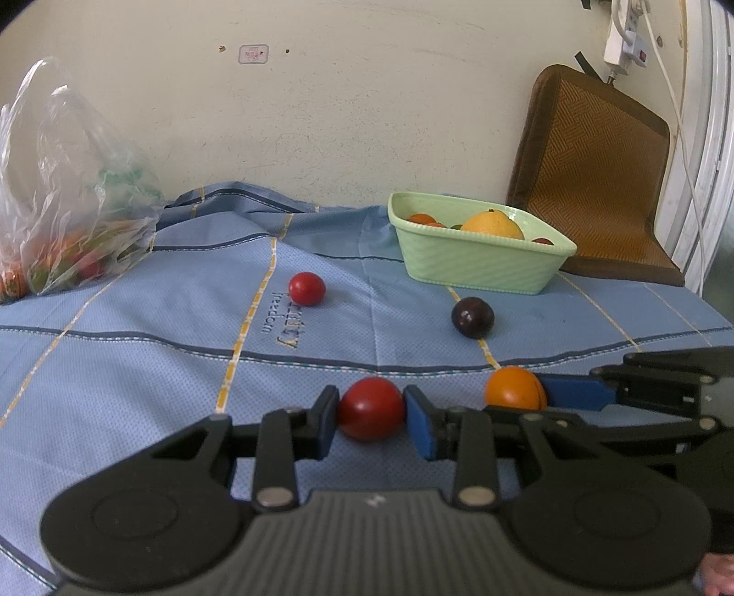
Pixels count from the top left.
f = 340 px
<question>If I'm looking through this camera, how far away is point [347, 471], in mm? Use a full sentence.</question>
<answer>Point [347, 471] sits 137 millimeters from the camera.</answer>
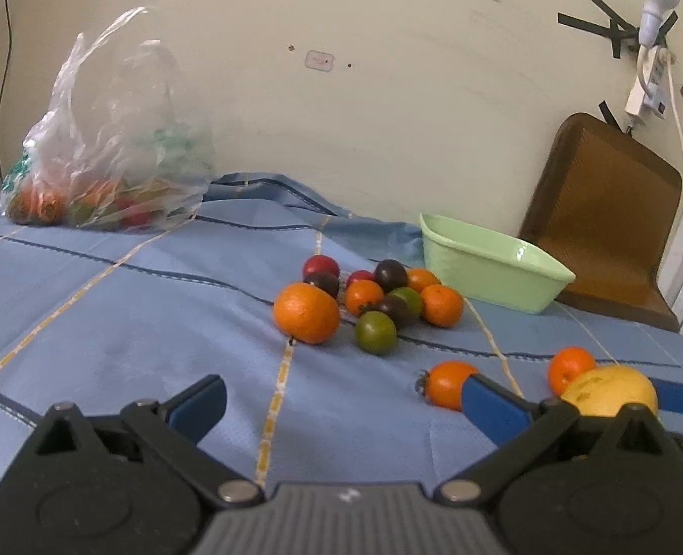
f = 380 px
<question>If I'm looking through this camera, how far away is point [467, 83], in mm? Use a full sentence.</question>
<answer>Point [467, 83] sits 442 millimeters from the camera.</answer>
